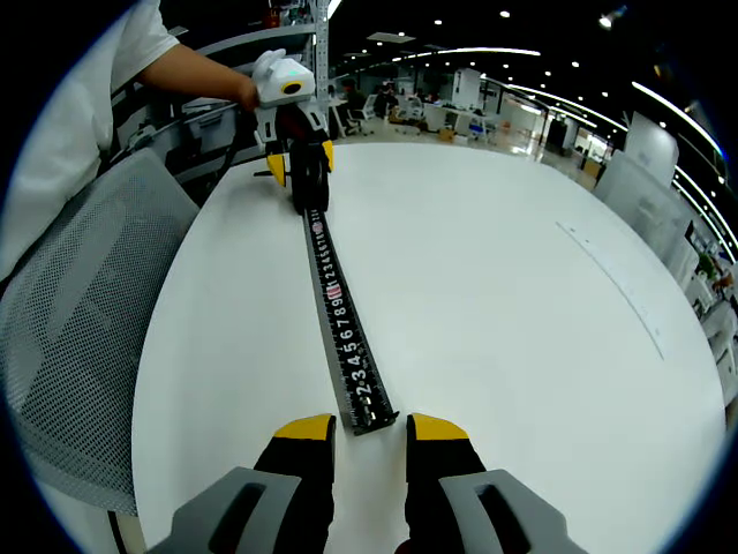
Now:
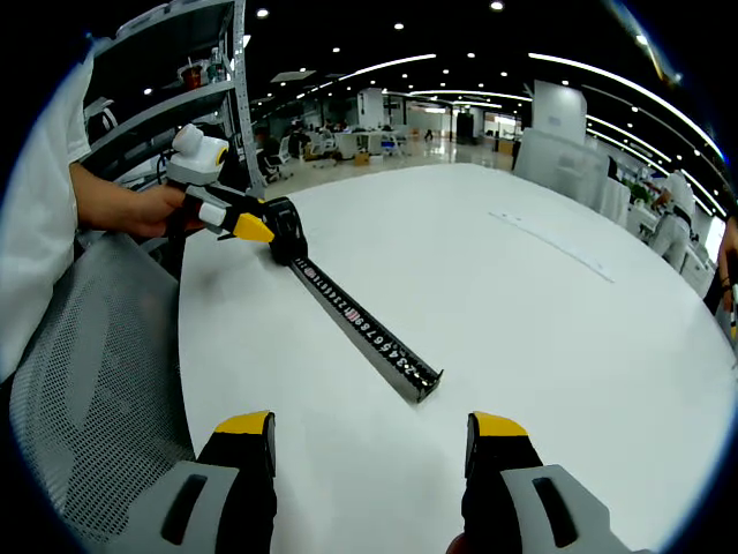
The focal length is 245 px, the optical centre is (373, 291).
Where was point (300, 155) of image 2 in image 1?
[385, 116]
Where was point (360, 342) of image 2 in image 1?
[326, 329]
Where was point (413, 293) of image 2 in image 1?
[423, 289]
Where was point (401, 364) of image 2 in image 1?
[357, 377]
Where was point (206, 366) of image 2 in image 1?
[178, 301]
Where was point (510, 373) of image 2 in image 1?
[492, 446]
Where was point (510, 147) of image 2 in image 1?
[596, 169]
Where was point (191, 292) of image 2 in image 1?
[205, 222]
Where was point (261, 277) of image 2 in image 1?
[271, 222]
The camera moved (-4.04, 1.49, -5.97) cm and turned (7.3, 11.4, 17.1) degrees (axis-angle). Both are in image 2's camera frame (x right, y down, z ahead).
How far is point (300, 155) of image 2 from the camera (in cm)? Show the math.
In image 1: (385, 116)
Lens distortion: too large to triangulate
Depth ≈ 456.8 cm
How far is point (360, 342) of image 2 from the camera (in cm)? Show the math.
In image 1: (326, 329)
Lens distortion: small
Without the rotation = (326, 329) rotated by (-7.3, -11.4, -17.1) degrees = (291, 386)
Parallax in x = 291 - 360 = -69 px
Pixels from centre = 291 - 373 = -82 px
Depth = (focal length × move right - pixels from centre × move ahead) / parallax = (245 × (-4.04) - (-82) × (-5.97)) / (-69) = (-989.8 - 489.54) / (-69) = -1479.34 / (-69) = 21.4 cm
